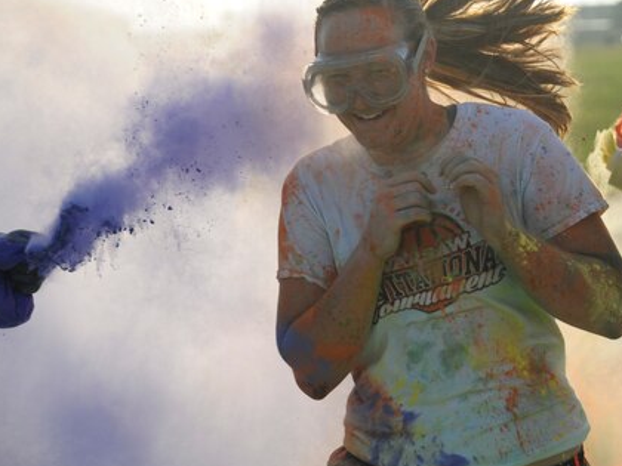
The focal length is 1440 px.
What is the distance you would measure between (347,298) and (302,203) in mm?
287

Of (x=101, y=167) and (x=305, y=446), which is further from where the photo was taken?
(x=305, y=446)

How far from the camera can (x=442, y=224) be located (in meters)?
2.68

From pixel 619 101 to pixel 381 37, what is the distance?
1938 cm

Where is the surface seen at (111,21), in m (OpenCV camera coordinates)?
(-0.62, -0.66, 4.46)

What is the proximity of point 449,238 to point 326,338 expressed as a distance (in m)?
0.30

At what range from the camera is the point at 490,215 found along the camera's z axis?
8.30 ft

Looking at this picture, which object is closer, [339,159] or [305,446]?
[339,159]

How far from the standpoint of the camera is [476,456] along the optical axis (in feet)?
8.47

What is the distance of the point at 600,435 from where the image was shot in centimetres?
412

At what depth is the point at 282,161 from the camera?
4.19 m

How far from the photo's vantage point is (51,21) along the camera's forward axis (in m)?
4.60

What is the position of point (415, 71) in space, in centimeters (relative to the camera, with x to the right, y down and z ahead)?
(20, -31, 271)

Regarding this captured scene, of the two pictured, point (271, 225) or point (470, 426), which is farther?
point (271, 225)

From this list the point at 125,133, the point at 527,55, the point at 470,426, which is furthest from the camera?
the point at 125,133

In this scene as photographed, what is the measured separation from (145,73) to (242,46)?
291 mm

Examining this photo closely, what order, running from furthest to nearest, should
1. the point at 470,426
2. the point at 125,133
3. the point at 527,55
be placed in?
the point at 125,133
the point at 527,55
the point at 470,426

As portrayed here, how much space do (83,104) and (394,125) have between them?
1985 mm

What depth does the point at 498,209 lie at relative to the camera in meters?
2.53

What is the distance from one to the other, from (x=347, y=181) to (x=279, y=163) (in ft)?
4.63

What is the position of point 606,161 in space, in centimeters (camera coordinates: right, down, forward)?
(69, -17, 334)

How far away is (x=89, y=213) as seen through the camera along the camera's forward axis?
364 centimetres

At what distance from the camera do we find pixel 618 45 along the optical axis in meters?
48.4
